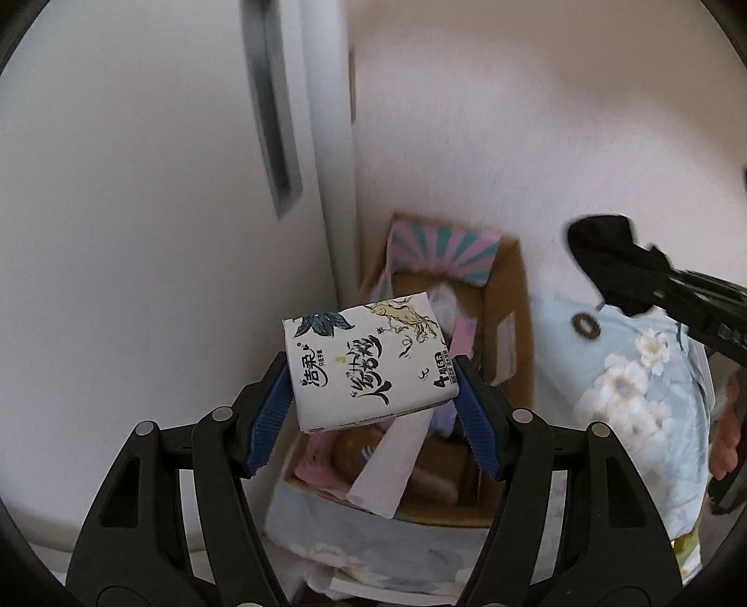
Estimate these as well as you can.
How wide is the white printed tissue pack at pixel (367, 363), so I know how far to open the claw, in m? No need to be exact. 0.06 m
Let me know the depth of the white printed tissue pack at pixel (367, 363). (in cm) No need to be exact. 11 cm
